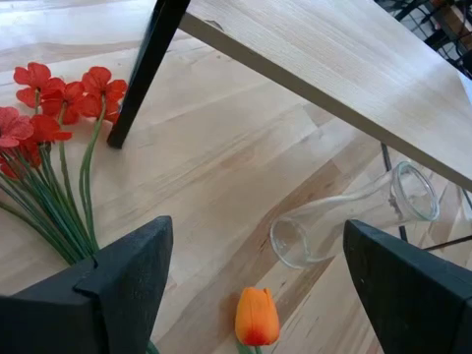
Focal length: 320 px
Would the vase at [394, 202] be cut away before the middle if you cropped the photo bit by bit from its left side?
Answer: no
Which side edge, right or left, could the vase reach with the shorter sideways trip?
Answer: right
